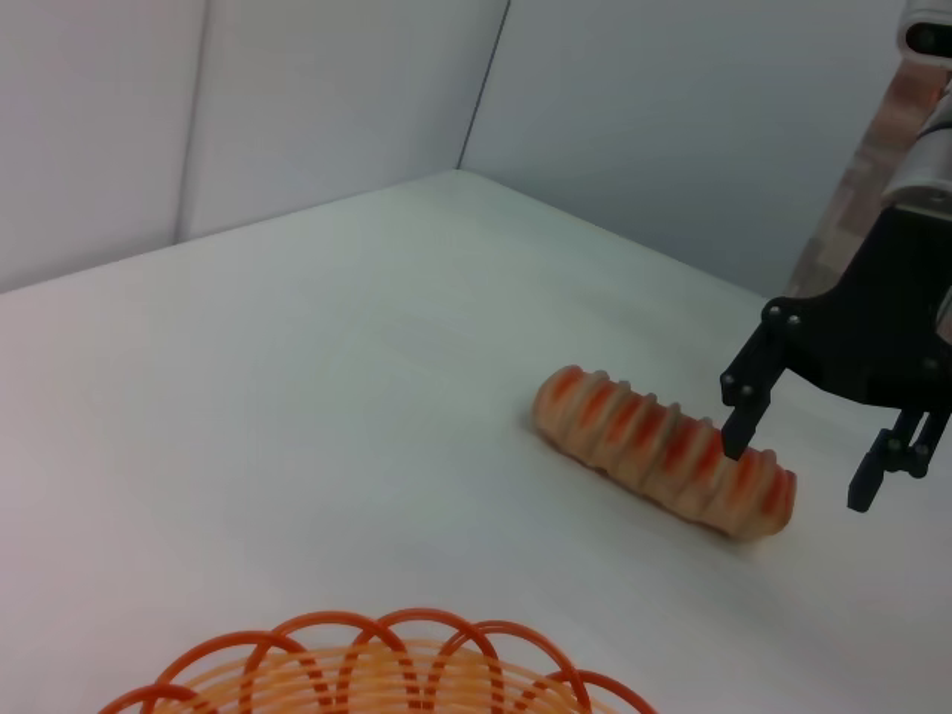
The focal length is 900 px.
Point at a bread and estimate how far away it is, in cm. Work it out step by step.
Position in the image: (655, 448)
Edge pixels: (537, 392), (790, 515)
Size in pixels = √((790 - 537)² + (515 - 392)²) = 281 px
Actual size ≈ 13.9 cm
Depth = focal length · actual size / size in pixels = 900 · 13.9 / 281 = 44.5 cm
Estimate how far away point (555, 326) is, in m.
0.626
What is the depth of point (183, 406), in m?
0.422
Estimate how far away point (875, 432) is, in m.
0.627
